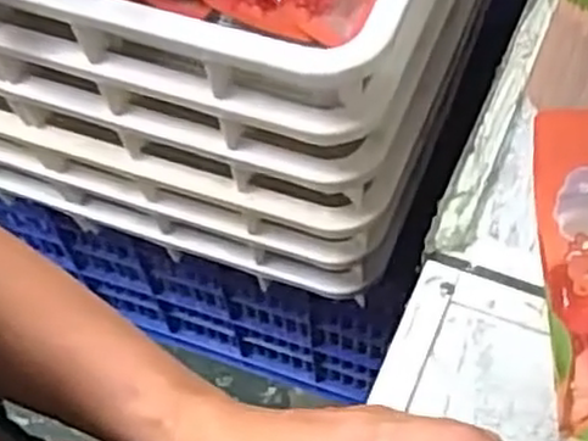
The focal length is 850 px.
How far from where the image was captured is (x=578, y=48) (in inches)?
24.51

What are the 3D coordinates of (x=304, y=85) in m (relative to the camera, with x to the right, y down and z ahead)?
(0.008, -0.094, 0.595)

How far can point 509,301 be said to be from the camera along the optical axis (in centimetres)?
59.1

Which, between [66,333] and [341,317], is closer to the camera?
[66,333]

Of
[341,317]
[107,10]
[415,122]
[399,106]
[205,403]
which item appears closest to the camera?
[205,403]

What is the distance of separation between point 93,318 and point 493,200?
33.6cm

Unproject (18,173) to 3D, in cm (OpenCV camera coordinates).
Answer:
(-27.4, -4.7, 87.1)

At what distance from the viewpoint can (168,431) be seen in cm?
37.2

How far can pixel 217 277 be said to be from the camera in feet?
3.518

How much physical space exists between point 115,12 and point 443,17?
301 millimetres

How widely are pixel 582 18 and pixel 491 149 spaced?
4.62 inches

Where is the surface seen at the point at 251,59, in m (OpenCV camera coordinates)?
(-0.027, -0.104, 0.554)

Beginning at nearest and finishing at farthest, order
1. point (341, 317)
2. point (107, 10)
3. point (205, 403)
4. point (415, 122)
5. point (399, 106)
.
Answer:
point (205, 403) < point (107, 10) < point (399, 106) < point (415, 122) < point (341, 317)

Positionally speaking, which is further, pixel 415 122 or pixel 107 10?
pixel 415 122

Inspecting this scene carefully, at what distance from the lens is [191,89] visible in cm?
61.9

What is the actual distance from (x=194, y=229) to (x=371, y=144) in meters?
0.240

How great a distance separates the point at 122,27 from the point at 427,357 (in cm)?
30.4

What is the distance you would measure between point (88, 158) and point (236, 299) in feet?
1.197

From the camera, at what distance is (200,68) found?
2.024 ft

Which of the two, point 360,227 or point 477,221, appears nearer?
point 477,221

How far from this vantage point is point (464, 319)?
587mm

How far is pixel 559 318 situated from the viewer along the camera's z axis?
569 millimetres

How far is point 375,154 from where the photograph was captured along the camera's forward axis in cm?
65.4
